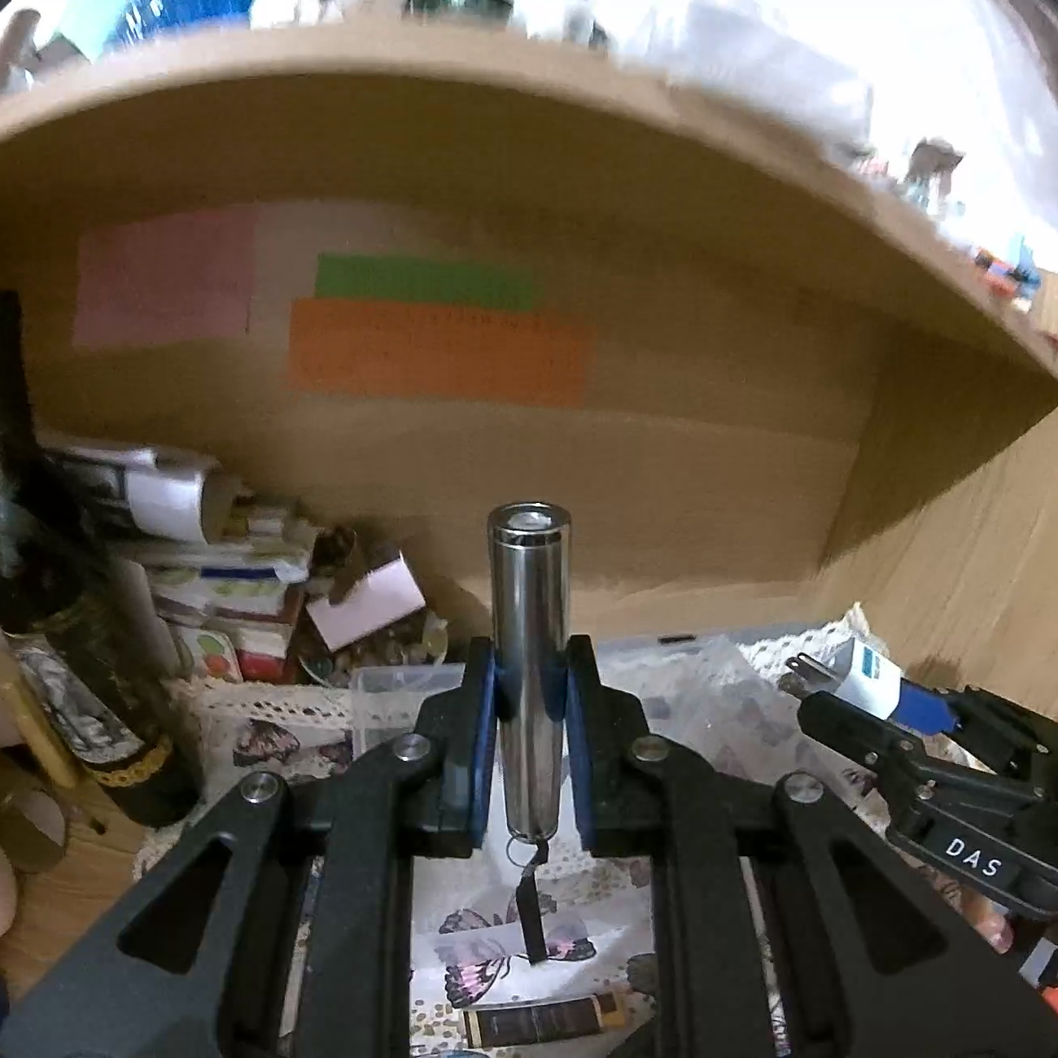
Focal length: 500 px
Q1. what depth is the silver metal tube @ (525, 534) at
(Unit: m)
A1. around 0.094 m

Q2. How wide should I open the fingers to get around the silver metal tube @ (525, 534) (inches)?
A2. around 0.6 in

